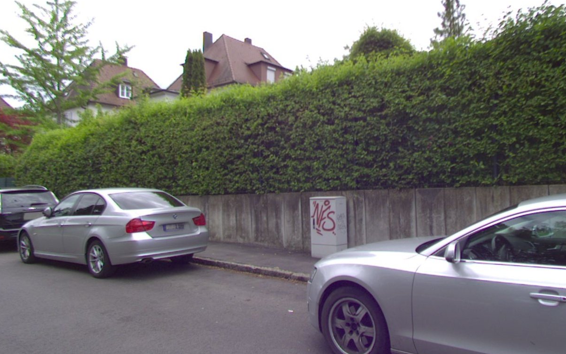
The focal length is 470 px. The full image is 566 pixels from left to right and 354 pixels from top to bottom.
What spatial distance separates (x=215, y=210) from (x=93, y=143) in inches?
245

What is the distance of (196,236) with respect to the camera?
26.3ft

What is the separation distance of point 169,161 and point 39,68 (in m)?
20.1

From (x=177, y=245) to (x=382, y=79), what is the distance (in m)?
4.45

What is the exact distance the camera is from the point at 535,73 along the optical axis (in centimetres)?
726

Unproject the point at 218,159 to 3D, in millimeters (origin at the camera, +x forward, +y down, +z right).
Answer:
(11113, -401, -1498)

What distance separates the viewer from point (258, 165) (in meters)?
11.5

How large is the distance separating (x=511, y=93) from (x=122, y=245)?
262 inches

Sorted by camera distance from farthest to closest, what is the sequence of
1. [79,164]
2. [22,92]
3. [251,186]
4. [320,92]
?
[22,92], [79,164], [251,186], [320,92]

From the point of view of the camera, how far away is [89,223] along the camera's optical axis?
7.86 m

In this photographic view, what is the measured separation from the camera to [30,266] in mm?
9227

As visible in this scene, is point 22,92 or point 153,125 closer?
point 153,125

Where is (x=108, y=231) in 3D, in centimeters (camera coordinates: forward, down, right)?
(754, 83, -270)

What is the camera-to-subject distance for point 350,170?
27.6 ft

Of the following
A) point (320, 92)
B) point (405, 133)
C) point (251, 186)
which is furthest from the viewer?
point (251, 186)

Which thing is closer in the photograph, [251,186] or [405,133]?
[405,133]

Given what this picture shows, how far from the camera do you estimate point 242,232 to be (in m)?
10.3

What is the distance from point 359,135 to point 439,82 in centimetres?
161

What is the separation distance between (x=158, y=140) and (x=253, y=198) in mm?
4148

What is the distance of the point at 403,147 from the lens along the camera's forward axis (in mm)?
8126

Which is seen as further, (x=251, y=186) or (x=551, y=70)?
(x=251, y=186)

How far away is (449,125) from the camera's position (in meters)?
7.02

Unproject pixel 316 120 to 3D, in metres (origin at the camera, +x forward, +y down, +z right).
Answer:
(8.95, -1.06, 0.65)
